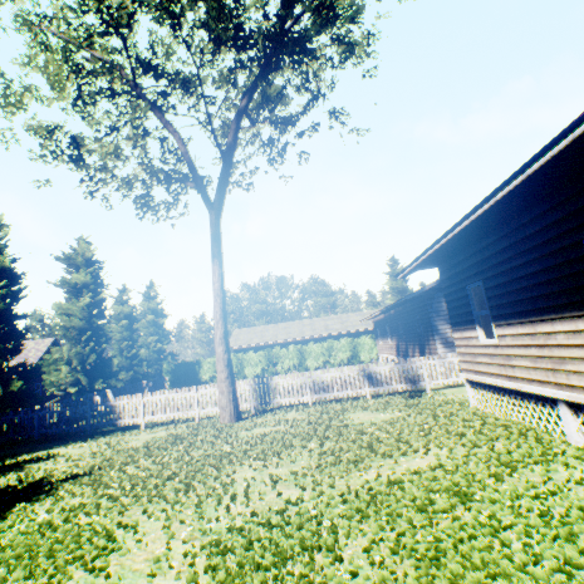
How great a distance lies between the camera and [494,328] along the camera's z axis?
33.9 feet

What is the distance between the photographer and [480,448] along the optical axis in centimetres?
853

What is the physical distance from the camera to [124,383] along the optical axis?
39615 millimetres

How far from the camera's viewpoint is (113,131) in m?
14.4

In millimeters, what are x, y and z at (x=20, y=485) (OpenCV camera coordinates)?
(-6967, 4892, 10399)

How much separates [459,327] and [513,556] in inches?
347

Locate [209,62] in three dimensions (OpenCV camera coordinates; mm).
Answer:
(-3607, -9942, 16318)

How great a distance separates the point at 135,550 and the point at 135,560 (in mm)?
320

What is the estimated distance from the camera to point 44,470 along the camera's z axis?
11671 millimetres

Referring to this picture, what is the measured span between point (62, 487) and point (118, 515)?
3.13m

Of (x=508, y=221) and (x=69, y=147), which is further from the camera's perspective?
(x=69, y=147)

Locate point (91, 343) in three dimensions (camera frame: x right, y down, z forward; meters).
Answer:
(-15.45, 3.82, 30.39)

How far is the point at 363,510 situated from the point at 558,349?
4729 mm

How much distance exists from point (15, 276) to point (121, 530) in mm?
21627

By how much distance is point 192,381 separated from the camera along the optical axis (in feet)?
142

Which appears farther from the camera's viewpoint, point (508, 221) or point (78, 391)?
point (78, 391)

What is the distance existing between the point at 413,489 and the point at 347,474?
4.44 feet

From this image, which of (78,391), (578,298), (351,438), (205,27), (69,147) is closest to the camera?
(578,298)

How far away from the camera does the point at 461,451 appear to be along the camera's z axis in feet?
27.9

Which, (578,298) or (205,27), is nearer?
(578,298)

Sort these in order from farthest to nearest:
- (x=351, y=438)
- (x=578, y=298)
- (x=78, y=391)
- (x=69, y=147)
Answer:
(x=78, y=391), (x=69, y=147), (x=351, y=438), (x=578, y=298)

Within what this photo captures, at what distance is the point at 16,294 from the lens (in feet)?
76.3

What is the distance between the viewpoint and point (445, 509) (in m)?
5.86
